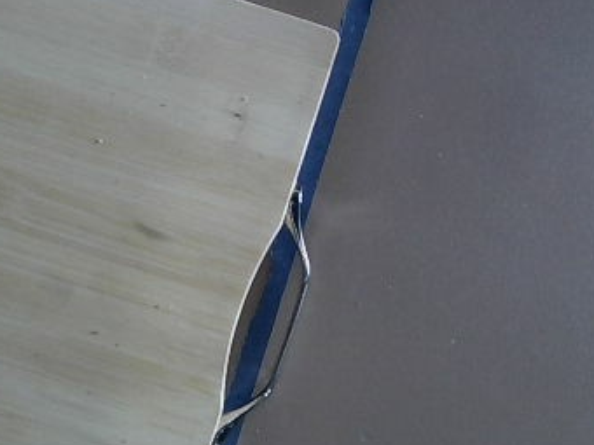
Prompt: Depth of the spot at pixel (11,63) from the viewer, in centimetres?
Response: ~32.1 cm

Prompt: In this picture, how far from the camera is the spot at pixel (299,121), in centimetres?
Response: ~32.9 cm

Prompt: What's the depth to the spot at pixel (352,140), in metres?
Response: ~0.340 m

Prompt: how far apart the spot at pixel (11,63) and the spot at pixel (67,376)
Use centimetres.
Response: ~13.1 cm

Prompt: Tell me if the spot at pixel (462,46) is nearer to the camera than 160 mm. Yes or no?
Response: no

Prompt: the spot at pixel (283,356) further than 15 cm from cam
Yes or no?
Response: yes

